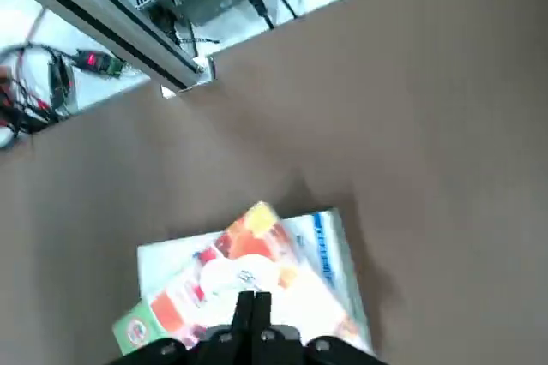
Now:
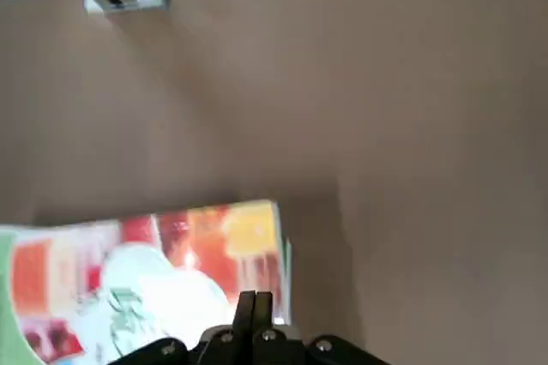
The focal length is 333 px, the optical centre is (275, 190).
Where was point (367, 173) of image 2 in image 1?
[371, 155]
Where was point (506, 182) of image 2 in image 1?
[458, 139]
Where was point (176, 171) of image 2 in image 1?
[251, 184]
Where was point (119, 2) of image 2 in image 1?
[186, 87]
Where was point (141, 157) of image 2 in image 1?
[226, 180]
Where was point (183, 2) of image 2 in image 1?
[226, 75]
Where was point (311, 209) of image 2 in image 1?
[342, 185]
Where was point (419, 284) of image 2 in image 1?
[419, 214]
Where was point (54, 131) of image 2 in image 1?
[165, 178]
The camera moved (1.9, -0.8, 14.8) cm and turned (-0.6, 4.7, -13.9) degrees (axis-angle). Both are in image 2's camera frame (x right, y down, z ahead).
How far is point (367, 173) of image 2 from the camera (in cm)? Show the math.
Match in image 1: (371, 155)
Lens distortion: small
Corrected for the turn = (371, 155) rotated by (0.6, -4.7, 13.9) degrees = (348, 173)
Shift in x = 348 - 367 = -19 px
Pixels from centre = 348 - 275 = 73 px
Depth = (focal length × move right - pixels from centre × move ahead) / shift = (333 × 1.9 - 73 × 14.8) / (-19) = (632.7 - 1080.4) / (-19) = -447.7 / (-19) = 23.6 cm
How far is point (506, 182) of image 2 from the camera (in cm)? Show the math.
Match in image 1: (458, 139)
Lens distortion: small
Corrected for the turn = (458, 139) rotated by (0.6, -4.7, 13.9) degrees = (431, 178)
Shift in x = 431 - 506 = -75 px
Pixels from centre = 431 - 275 = 156 px
Depth = (focal length × move right - pixels from centre × move ahead) / shift = (333 × 1.9 - 156 × 14.8) / (-75) = (632.7 - 2308.8) / (-75) = -1676.1 / (-75) = 22.3 cm
